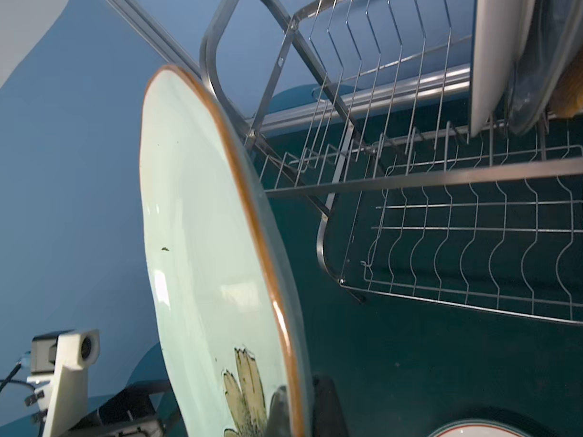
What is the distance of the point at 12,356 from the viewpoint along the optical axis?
0.553 metres

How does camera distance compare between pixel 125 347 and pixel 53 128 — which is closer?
pixel 53 128

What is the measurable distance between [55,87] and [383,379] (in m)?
0.738

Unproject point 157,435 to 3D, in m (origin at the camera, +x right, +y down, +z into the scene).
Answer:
(-0.105, 0.159, 0.250)

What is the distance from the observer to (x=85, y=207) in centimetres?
63.5

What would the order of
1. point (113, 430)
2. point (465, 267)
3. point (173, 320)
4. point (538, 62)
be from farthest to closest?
point (465, 267)
point (113, 430)
point (173, 320)
point (538, 62)

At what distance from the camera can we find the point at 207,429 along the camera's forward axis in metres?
0.175

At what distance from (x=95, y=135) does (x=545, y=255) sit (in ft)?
2.578

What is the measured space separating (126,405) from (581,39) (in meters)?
0.372

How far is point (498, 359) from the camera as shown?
399 mm

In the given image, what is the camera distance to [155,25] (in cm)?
68.8

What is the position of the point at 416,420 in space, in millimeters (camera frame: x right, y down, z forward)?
(164, 247, 420)

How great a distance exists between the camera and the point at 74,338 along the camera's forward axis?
28.9 centimetres

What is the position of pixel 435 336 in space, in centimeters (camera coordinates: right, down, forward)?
(20.2, 15.5, 45.1)

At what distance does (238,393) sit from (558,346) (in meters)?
0.409

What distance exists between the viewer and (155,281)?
0.208 metres

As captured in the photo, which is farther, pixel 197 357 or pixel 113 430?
pixel 113 430

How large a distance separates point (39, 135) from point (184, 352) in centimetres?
59.1

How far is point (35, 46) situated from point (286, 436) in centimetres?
75.7

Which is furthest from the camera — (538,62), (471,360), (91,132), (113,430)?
(91,132)

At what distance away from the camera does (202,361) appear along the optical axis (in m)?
0.178

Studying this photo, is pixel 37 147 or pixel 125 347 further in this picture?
pixel 125 347

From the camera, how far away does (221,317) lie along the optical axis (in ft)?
0.515
